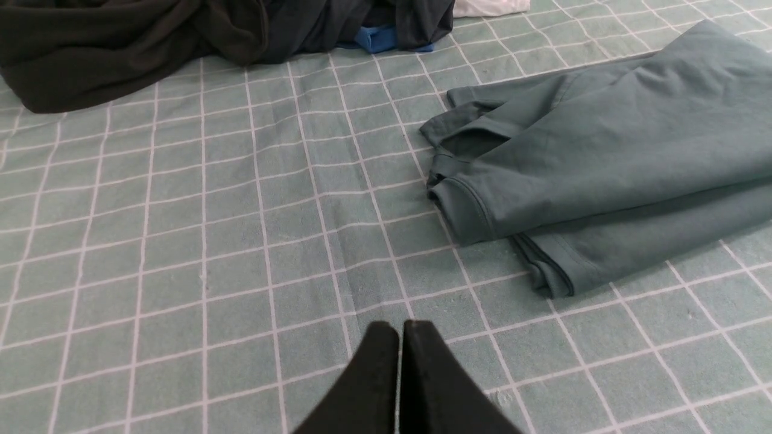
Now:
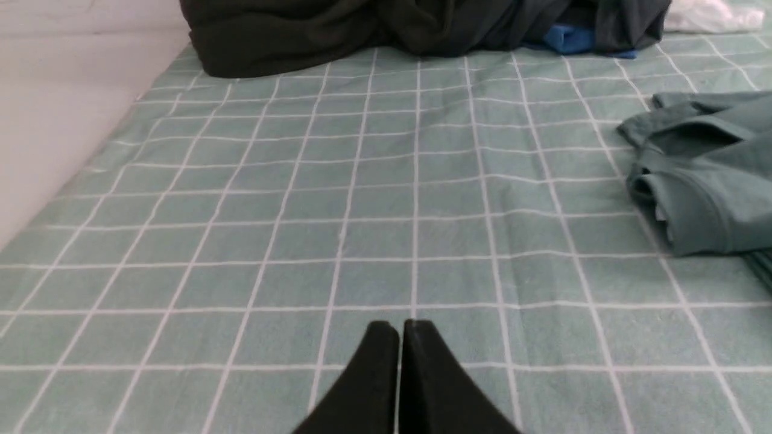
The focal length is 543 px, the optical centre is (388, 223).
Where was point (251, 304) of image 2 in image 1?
[134, 360]
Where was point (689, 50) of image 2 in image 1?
[474, 38]
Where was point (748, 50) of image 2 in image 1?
[520, 32]
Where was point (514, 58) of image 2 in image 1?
[331, 61]
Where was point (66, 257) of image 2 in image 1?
out of view
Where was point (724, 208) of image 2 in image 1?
[489, 210]
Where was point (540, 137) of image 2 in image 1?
[360, 146]
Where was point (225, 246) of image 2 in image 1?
[97, 307]
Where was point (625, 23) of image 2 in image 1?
[420, 22]
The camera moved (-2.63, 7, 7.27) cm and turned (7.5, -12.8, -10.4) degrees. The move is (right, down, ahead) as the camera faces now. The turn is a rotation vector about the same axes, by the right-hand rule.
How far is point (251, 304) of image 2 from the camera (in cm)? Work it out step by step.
Same point in image 1: (134, 360)
Lens distortion: small
Without the rotation = (134, 360) rotated by (-7.5, 12.8, 10.4) degrees = (238, 388)
Disparity in y = 388 − 304 = 84 px
Pixels from centre = 388 − 223 = 165 px
Depth = (focal length × move down − pixels from centre × move ahead) / disparity = (543 × 7 − 165 × 7.27) / 84 = (3801 − 1199.55) / 84 = 2601.45 / 84 = 31.0 cm
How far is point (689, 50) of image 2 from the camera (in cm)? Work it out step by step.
Same point in image 1: (474, 38)
Lens distortion: small
Without the rotation = (474, 38) rotated by (-7.5, 12.8, 10.4) degrees = (627, 135)
Disparity in y = 135 − 50 = 85 px
Pixels from centre = 135 − 223 = -88 px
Depth = (focal length × move down − pixels from centre × move ahead) / disparity = (543 × 7 − (-88) × 7.27) / 85 = (3801 − (-639.76)) / 85 = 4440.76 / 85 = 52.2 cm
